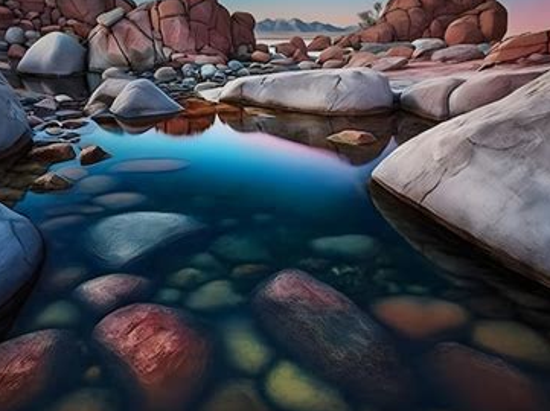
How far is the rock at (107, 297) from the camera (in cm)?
165.2
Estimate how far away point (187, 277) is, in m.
1.752
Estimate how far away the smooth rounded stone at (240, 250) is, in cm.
198.6
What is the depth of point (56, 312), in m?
1.525
